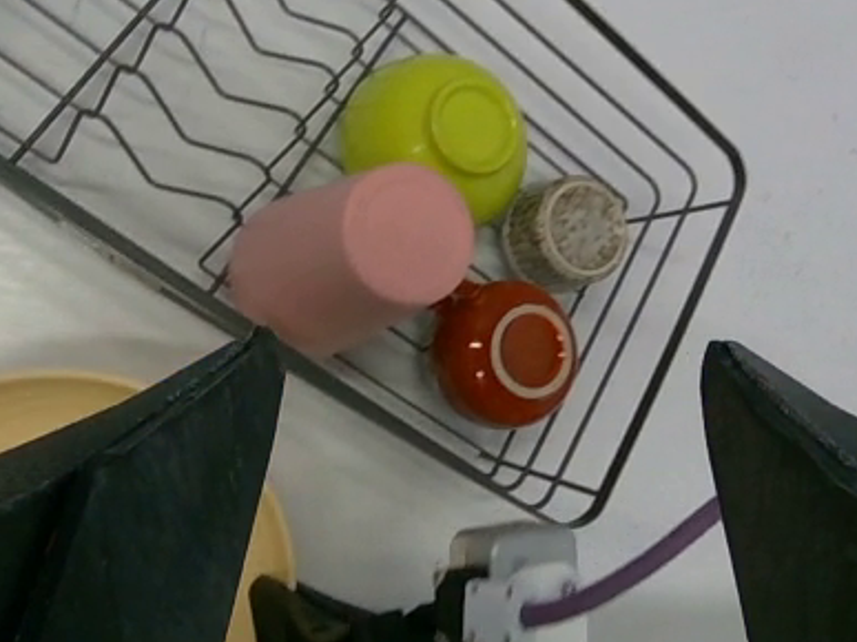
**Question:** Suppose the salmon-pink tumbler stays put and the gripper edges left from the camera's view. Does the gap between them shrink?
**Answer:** yes

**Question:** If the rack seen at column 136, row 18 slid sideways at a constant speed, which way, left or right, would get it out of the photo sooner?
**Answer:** left

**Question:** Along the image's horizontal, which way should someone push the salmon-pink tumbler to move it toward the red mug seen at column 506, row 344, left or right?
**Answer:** right

